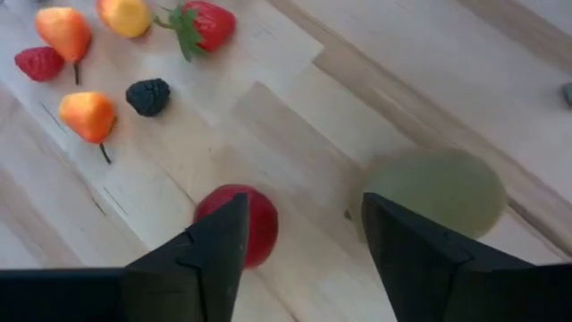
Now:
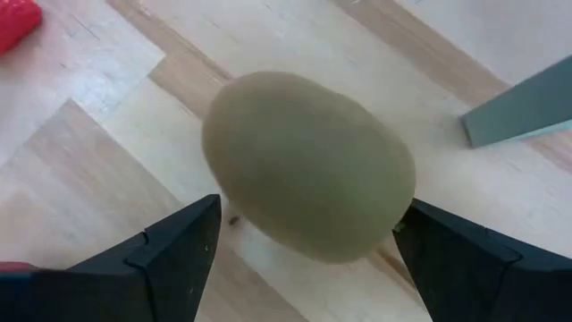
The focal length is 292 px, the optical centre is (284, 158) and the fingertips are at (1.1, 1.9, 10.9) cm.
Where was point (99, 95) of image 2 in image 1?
[277, 76]
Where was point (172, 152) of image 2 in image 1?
[333, 115]
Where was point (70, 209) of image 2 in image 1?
[263, 156]
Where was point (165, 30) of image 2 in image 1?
[323, 29]
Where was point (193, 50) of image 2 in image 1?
[346, 43]
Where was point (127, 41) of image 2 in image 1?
[295, 38]
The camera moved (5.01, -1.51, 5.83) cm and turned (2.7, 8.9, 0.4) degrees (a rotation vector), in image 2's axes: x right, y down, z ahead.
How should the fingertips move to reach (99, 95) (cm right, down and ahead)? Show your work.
Match in image 1: (277, 76)
Lens distortion: small
Without the rotation = (277, 76) rotated by (-2.7, -8.9, -0.4) degrees = (231, 90)
Shift in x = 231 − 99 = 132 px
Pixels from centre = 231 − 284 = -53 px
Depth = (focal length × move right − pixels from centre × move ahead) ÷ shift = (292 × 5.01 − (-53) × 5.83) ÷ 132 = (1462.92 − (-308.99)) ÷ 132 = 1771.91 ÷ 132 = 13.4 cm
Right of the camera = (x − centre x) × depth ÷ focal length = (99 − 284) × 13.4 ÷ 292 = -8.5 cm
Down from the camera = (y − centre y) × depth ÷ focal length = (95 − 158) × 13.4 ÷ 292 = -2.9 cm
From the fingertips = (right, down, depth) − fingertips = (-8.5, -2.9, 13.4) − (1.1, 1.9, 10.9) = (-9.6, -4.8, 2.5) cm
Would closing now pinch that exact spot? no
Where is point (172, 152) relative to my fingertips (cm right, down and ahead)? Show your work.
Match in image 1: (333, 115)
Lens distortion: small
Without the rotation = (333, 115) rotated by (-2.7, -8.9, -0.4) degrees = (287, 129)
Shift in x = 287 − 172 = 115 px
Pixels from centre = 287 − 284 = 3 px
Depth = (focal length × move right − pixels from centre × move ahead) ÷ shift = (292 × 5.01 − 3 × 5.83) ÷ 115 = (1462.92 − 17.49) ÷ 115 = 1445.43 ÷ 115 = 12.6 cm
Right of the camera = (x − centre x) × depth ÷ focal length = (172 − 284) × 12.6 ÷ 292 = -4.8 cm
Down from the camera = (y − centre y) × depth ÷ focal length = (152 − 158) × 12.6 ÷ 292 = -0.3 cm
From the fingertips = (right, down, depth) − fingertips = (-4.8, -0.3, 12.6) − (1.1, 1.9, 10.9) = (-5.9, -2.2, 1.7) cm
Would closing now pinch that exact spot? no
